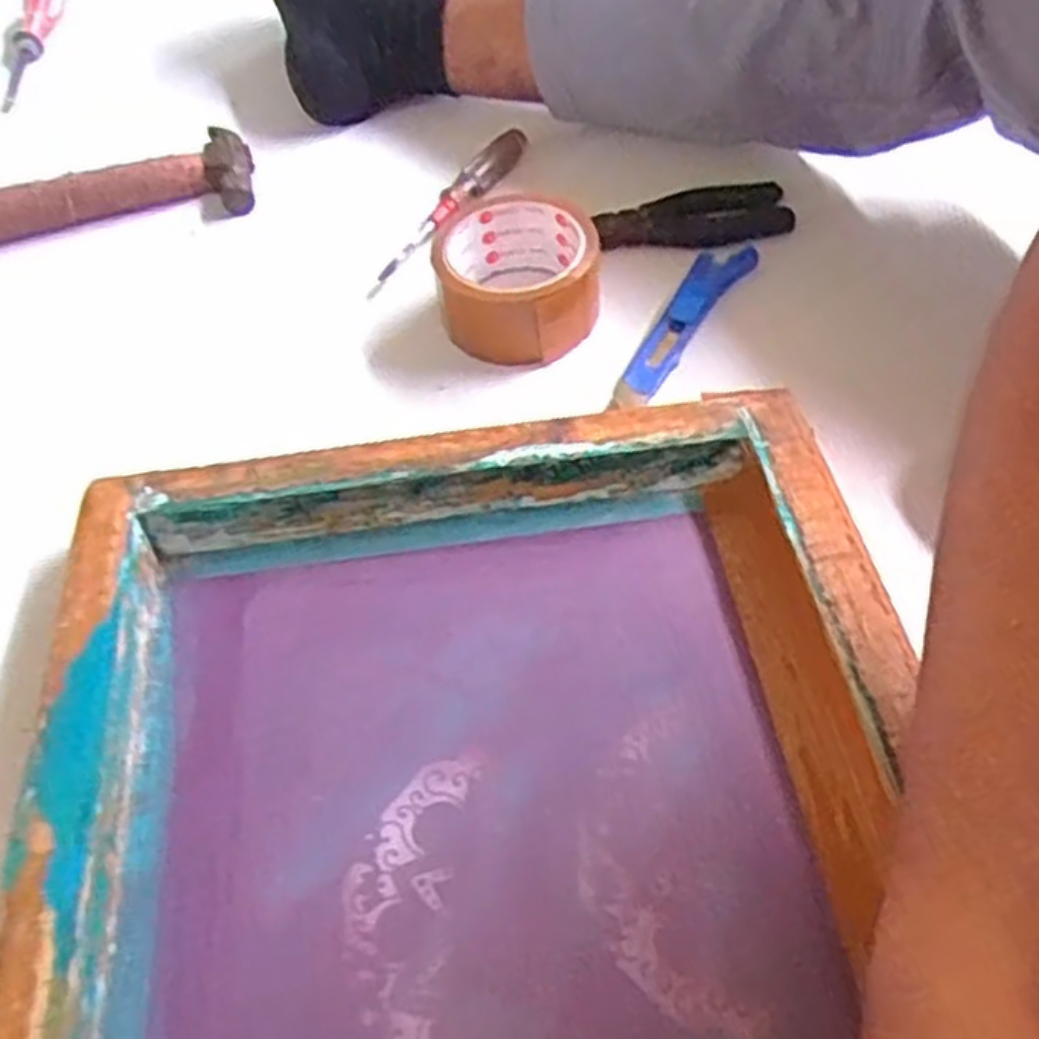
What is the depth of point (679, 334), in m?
0.57
